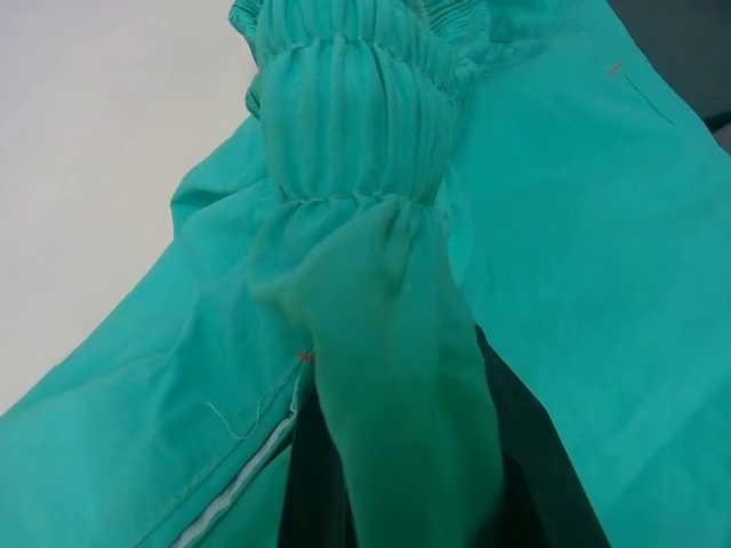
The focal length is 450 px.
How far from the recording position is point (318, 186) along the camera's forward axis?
7.5cm

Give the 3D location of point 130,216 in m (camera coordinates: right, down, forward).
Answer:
(-0.107, -0.028, 0.201)

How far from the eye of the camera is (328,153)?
7.5 centimetres

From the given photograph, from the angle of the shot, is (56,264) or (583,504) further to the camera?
(56,264)

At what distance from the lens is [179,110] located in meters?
0.229

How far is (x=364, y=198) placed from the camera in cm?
7.5

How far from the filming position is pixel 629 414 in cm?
11.1

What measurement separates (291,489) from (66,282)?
0.178 metres

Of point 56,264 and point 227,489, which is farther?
point 56,264

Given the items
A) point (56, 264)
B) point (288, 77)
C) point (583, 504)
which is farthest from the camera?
point (56, 264)

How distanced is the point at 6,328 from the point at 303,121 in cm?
18.2

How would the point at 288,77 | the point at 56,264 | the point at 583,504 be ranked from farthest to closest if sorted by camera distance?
the point at 56,264
the point at 288,77
the point at 583,504

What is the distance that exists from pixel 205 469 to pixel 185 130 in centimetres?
18.4

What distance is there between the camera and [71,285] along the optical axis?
18.9cm

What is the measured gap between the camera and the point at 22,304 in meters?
0.189

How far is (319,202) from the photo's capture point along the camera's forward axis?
0.246ft

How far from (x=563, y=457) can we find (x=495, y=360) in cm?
1.6

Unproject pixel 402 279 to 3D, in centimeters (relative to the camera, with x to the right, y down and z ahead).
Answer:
(0.5, 0.0, 6.6)

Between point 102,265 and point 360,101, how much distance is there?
0.164m

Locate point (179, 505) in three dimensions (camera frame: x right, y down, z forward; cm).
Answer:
(-3.6, 4.4, 8.5)

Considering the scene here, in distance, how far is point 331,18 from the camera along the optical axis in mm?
78

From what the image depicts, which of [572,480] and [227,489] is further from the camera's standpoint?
[227,489]
